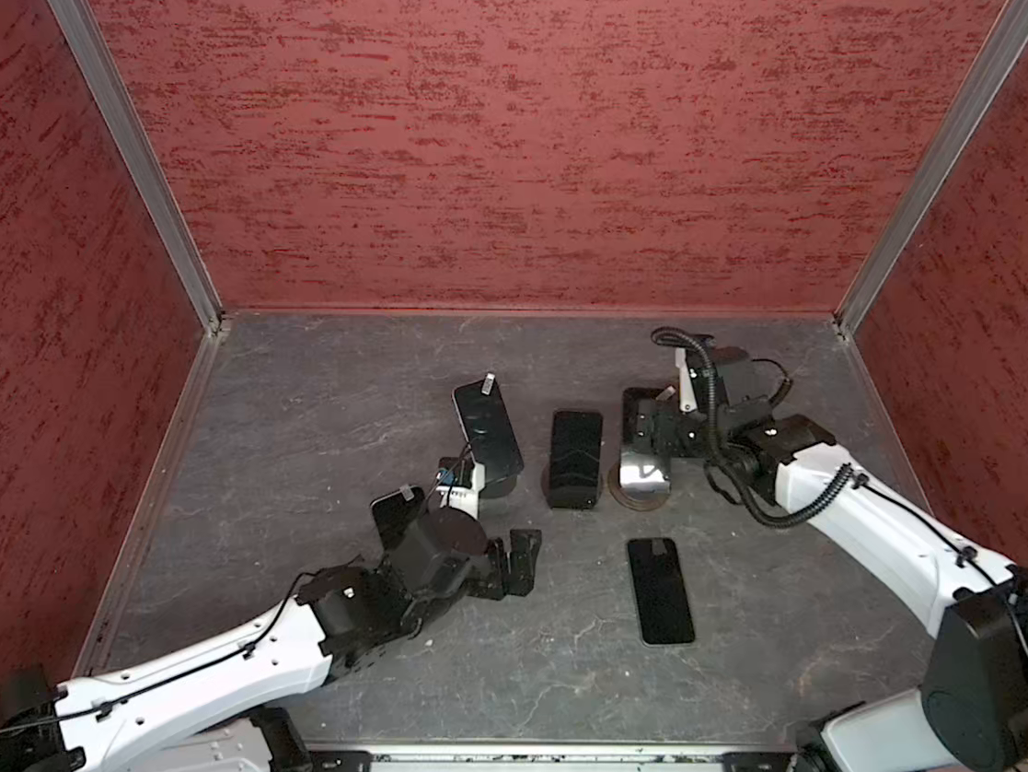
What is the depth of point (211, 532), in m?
0.963
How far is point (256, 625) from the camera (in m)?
0.524
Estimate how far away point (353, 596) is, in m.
0.571
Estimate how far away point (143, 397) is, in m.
1.045
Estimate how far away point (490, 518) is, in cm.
97.4
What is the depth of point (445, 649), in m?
0.856
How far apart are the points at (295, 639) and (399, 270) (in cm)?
77.4
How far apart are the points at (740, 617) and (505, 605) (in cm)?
31.4
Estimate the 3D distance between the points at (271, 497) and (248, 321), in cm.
38.4
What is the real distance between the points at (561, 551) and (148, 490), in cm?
65.9
